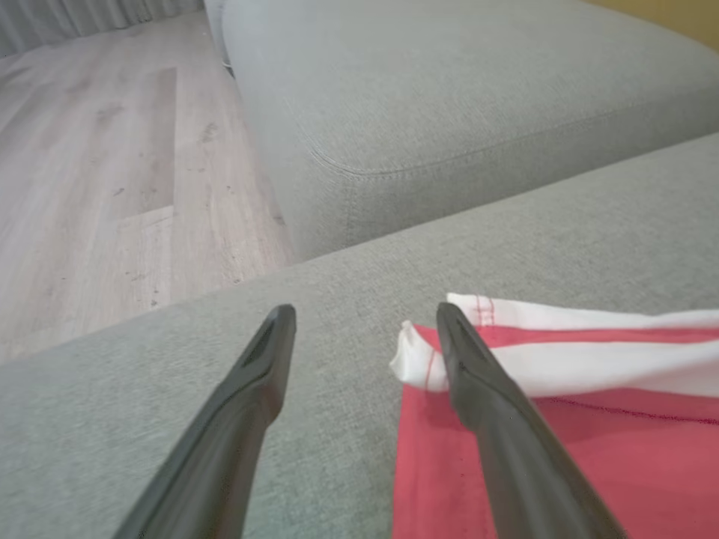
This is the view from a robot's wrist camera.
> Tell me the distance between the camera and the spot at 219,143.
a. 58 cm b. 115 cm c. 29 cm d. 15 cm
b.
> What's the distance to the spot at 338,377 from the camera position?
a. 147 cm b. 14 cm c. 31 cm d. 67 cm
b.
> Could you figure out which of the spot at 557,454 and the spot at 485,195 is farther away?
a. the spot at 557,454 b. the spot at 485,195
b.
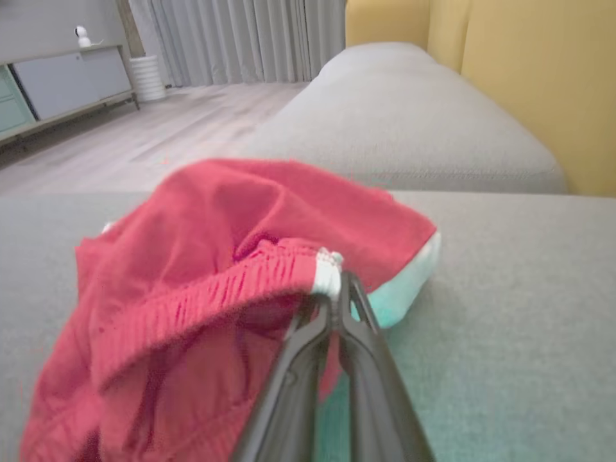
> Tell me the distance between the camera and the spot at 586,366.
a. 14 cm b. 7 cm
a.
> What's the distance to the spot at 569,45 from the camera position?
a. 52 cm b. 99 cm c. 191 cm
a.
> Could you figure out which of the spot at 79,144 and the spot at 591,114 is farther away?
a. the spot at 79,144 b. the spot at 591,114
a.
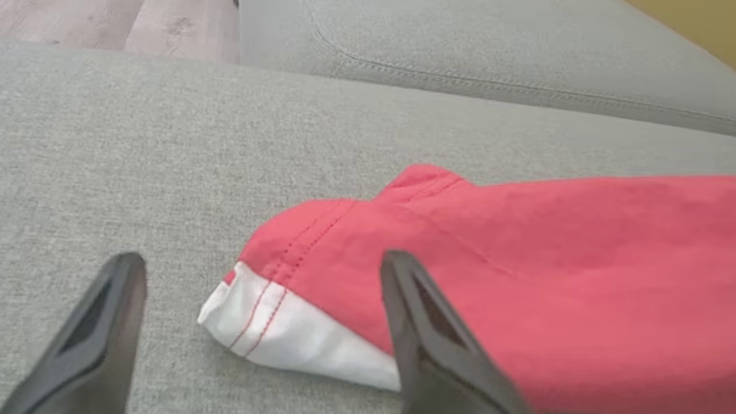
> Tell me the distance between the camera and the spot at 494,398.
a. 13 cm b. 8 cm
b.
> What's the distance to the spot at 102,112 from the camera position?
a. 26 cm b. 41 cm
a.
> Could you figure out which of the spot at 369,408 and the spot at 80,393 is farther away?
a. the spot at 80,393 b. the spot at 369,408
b.
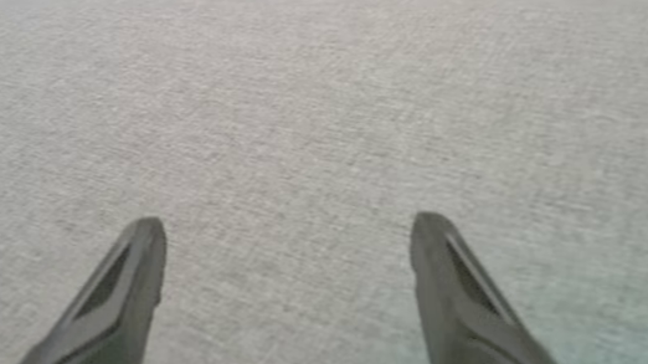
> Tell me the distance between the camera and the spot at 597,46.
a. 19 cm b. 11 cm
a.
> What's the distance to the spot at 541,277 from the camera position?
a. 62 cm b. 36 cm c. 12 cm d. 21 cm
c.
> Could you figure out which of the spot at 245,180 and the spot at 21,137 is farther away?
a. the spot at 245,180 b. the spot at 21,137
b.
